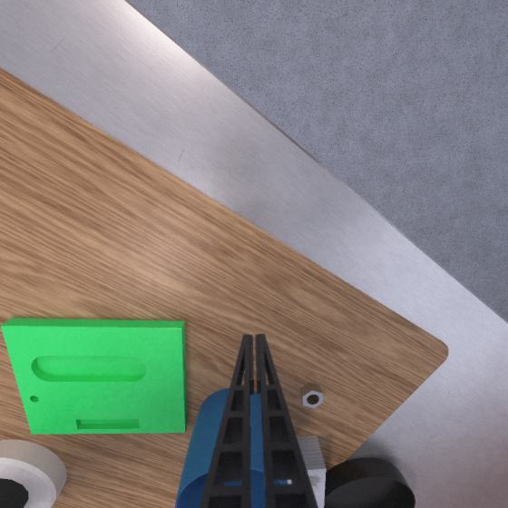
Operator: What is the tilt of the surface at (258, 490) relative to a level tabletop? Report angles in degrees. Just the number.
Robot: 86
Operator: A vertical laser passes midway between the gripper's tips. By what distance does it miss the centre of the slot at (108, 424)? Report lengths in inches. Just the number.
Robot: 8
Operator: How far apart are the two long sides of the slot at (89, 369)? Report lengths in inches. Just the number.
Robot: 1
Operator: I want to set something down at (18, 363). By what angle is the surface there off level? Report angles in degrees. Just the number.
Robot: 0
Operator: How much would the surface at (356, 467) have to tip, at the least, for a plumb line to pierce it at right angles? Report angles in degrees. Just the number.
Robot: 85
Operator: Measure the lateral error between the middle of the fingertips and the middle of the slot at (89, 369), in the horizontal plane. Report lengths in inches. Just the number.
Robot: 6
